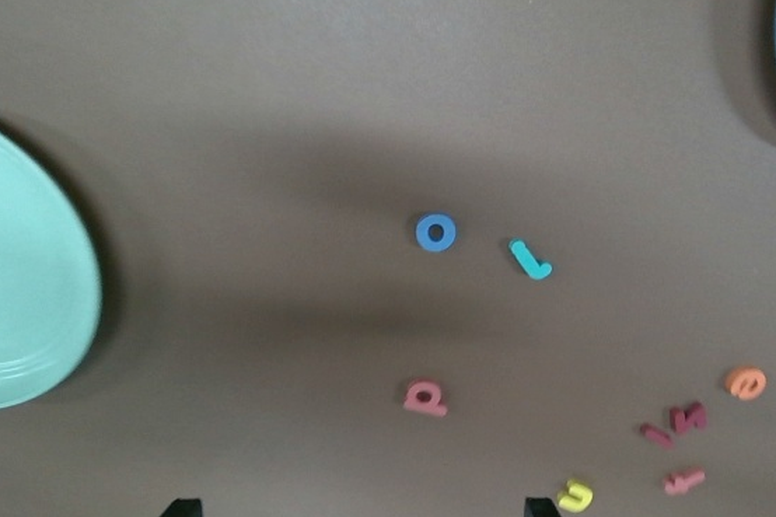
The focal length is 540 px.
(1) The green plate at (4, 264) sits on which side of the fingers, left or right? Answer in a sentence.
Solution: To line up with the green plate at (4, 264), the gripper must shift left.
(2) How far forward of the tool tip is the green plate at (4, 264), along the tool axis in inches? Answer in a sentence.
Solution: Ignoring sideways offset, the green plate at (4, 264) is ahead of the fingertips along the gripper's axis by 6.9 inches.
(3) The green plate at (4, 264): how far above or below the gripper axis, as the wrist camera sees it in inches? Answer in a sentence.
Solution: Relative to where the jaws point in the wrist view, the green plate at (4, 264) is 2.8 inches up.
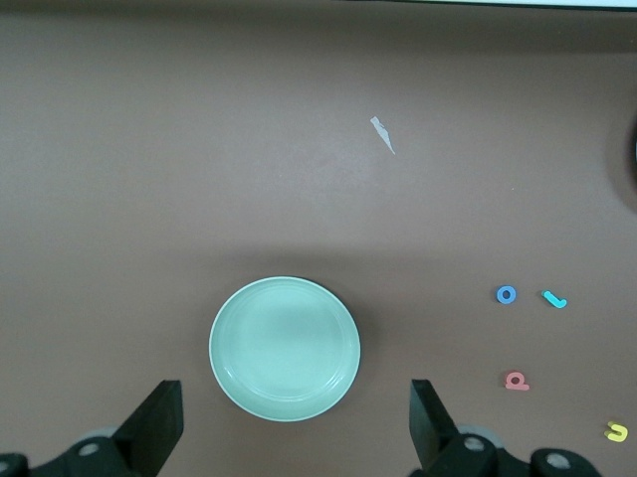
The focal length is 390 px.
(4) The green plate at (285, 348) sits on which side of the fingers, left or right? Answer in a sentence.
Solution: To line up with the green plate at (285, 348), the gripper must shift left.
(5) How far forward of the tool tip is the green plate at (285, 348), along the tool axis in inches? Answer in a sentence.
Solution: Ignoring sideways offset, the green plate at (285, 348) is ahead of the fingertips along the gripper's axis by 13.8 inches.
